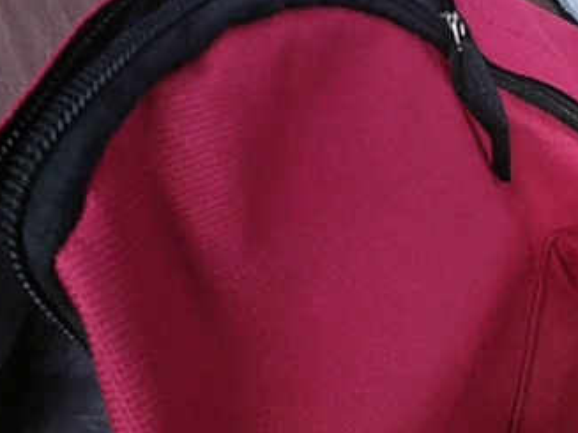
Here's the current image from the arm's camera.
Q1. Distance from camera: which is greater, pixel (110, 384) or pixel (297, 156)?
A1. pixel (297, 156)

Q2. From this vantage point, how far off is pixel (297, 265)? Give it in cm.
A2. ~11.3 cm

Q3. Please estimate how far pixel (297, 265) lies from pixel (313, 13). Give it in cm.
A3. ~5.3 cm

Q4. Along the viewing direction, how far away is pixel (151, 60)? Give it in cm.
A4. ~9.3 cm

Q5. Which is closer: pixel (135, 182), pixel (313, 13)?
A5. pixel (135, 182)

